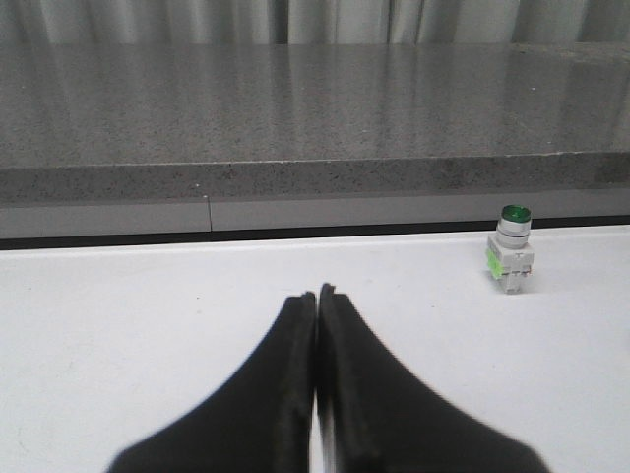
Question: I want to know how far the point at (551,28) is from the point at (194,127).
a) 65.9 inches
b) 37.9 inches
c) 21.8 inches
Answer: b

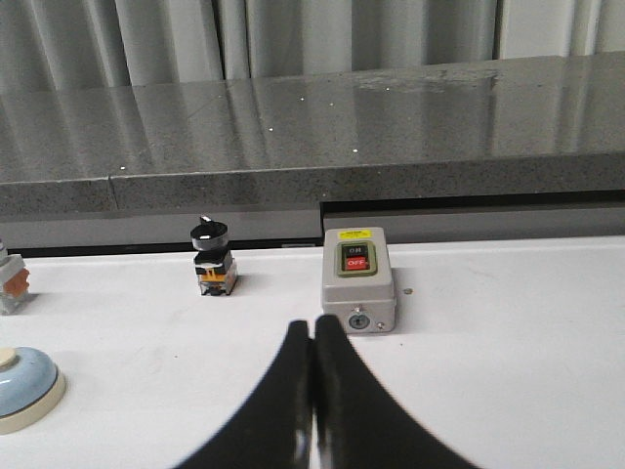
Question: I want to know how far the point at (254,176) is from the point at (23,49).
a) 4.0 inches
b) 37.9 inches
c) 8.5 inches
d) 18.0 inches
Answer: b

